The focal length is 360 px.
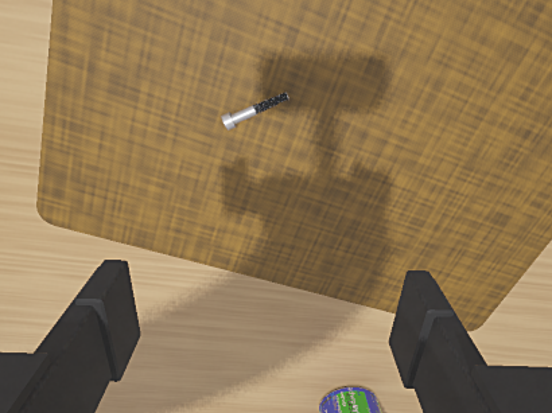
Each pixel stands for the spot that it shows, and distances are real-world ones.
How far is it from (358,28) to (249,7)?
0.08m

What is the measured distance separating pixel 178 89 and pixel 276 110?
0.247 feet

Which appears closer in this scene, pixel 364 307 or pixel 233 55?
pixel 233 55

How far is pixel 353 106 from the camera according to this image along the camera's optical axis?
11.01 inches

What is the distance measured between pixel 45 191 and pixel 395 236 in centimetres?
31.0

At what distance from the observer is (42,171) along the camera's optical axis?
0.963 feet

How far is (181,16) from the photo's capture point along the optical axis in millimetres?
248

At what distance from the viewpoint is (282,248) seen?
33.6 centimetres

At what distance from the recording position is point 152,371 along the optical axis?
404 mm

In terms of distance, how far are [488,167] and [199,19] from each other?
26.3 cm

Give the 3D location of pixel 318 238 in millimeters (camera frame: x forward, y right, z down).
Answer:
(333, 40, 30)

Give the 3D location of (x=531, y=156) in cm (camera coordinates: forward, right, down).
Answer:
(30.5, 22.1, -4.3)

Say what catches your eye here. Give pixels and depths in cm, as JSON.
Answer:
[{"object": "bolt", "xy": [251, 110], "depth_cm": 26.8}]

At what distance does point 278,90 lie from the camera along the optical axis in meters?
0.27

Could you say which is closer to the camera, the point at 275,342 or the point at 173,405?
the point at 275,342

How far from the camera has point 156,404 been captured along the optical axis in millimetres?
429

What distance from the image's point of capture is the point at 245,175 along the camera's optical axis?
302 millimetres
